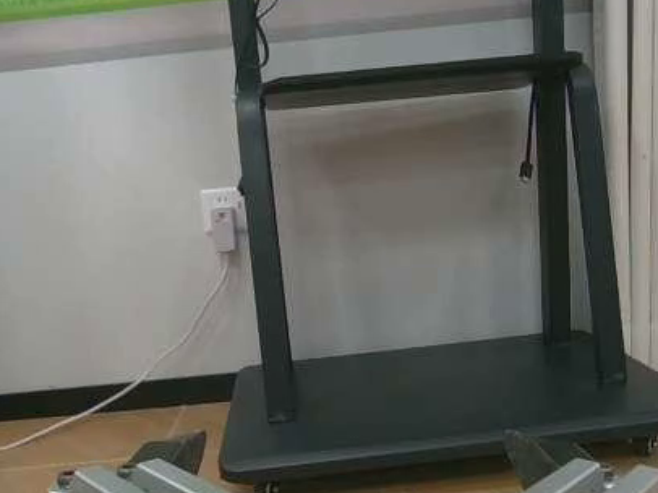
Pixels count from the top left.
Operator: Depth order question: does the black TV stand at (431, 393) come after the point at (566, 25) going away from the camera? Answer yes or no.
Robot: No
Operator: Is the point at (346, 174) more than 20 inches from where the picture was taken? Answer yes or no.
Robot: Yes
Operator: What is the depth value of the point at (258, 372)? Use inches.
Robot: 46.7 inches
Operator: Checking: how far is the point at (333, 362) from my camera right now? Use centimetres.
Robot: 119.7 centimetres
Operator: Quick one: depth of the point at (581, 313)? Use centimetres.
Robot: 126.4 centimetres
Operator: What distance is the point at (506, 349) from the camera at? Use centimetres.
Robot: 118.3 centimetres
